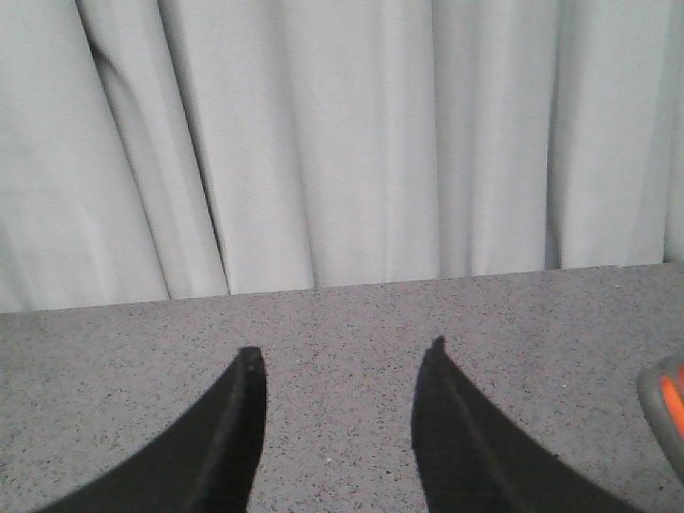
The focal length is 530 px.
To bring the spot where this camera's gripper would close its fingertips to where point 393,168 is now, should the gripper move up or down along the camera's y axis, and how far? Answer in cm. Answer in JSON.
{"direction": "up", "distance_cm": 10.7}

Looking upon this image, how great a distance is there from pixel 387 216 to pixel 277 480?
313 millimetres

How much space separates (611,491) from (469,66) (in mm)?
412

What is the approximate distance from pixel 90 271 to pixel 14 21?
0.903 feet

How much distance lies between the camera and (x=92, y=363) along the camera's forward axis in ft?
1.796

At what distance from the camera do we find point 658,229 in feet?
2.147

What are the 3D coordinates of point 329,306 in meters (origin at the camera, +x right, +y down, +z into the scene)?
(-0.016, 0.083, 0.619)

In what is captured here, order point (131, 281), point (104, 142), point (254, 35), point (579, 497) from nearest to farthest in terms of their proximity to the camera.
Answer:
point (579, 497) < point (254, 35) < point (104, 142) < point (131, 281)

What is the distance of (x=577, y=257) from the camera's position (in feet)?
2.199

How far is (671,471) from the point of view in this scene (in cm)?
40.5

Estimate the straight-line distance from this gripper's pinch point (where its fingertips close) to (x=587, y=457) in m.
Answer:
0.388

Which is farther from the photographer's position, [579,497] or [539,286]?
[539,286]

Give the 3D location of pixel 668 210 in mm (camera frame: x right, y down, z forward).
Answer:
(400, -31, 654)

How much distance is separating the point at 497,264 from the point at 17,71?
572 mm

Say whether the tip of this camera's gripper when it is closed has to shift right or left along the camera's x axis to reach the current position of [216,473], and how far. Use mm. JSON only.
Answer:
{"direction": "left", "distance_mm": 17}

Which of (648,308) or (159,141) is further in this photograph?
(648,308)

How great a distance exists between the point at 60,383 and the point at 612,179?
0.634m

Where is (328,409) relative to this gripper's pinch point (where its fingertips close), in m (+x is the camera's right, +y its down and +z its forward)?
(-0.013, 0.125, 0.361)

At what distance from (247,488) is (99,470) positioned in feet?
1.327

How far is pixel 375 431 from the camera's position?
1.487 feet

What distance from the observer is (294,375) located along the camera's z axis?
0.519 meters

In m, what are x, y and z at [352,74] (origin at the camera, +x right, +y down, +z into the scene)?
(0.010, -0.174, 0.570)

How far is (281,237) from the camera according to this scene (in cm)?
61.9

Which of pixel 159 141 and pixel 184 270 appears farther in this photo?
pixel 184 270

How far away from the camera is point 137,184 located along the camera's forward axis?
0.591 m

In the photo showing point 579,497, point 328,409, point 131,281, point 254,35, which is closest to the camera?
point 579,497

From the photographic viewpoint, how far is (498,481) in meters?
0.068
